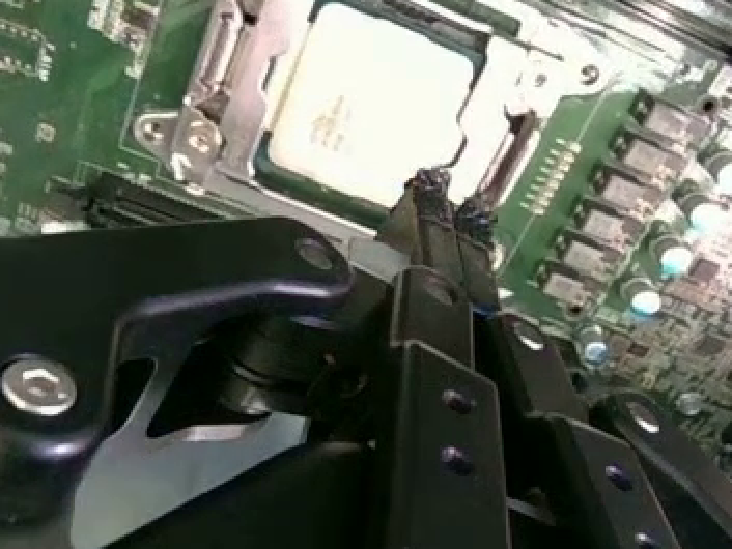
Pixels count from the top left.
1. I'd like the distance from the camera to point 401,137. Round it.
Approximately 20 centimetres.
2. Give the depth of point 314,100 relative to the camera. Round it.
Approximately 20 centimetres.
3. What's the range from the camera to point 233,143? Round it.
Approximately 20 centimetres.
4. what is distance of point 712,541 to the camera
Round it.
Approximately 10 centimetres.
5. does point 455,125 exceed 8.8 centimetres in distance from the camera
Yes.
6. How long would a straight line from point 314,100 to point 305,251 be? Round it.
Approximately 9 centimetres.
